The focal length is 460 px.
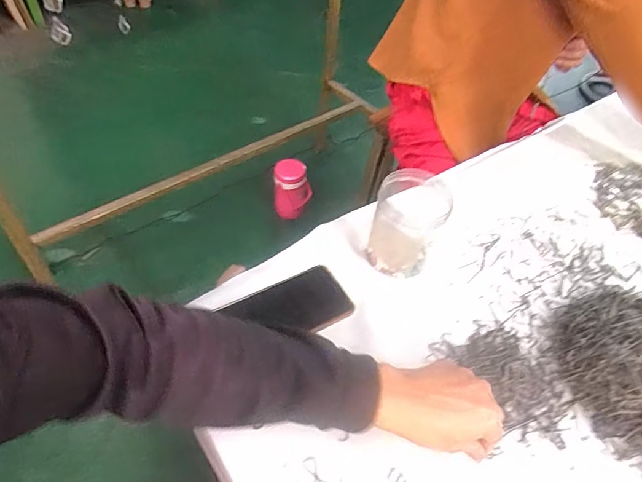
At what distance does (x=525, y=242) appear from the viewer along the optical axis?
658mm

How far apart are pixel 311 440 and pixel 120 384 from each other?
21.4cm

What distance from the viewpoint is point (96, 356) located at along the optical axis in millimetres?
295

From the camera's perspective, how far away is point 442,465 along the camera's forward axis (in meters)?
0.45

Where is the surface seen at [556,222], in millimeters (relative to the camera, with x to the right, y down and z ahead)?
(358, -27, 693)

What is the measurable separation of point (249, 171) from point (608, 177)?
4.449 feet

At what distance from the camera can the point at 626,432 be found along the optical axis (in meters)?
0.46

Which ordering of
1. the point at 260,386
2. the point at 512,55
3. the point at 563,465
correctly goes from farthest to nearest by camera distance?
the point at 512,55 > the point at 563,465 > the point at 260,386

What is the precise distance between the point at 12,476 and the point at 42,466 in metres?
0.06

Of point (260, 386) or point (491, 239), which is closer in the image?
point (260, 386)

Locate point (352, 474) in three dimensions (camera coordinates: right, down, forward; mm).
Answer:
(30, 221, 434)

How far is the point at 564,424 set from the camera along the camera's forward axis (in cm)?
48.5

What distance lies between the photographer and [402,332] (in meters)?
0.55

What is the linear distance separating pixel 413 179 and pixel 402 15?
1.798 feet

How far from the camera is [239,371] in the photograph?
13.17 inches

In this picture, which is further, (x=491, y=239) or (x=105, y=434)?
(x=105, y=434)

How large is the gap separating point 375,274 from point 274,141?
0.99 metres

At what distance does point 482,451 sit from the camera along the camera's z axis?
0.40m

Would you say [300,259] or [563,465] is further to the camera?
[300,259]

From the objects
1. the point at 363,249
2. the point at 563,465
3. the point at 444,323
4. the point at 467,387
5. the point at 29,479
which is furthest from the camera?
the point at 29,479

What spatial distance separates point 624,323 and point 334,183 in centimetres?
172.6

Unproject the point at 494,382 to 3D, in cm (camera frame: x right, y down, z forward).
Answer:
(18.7, 15.2, 49.3)

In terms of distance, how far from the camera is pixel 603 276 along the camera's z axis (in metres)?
0.63
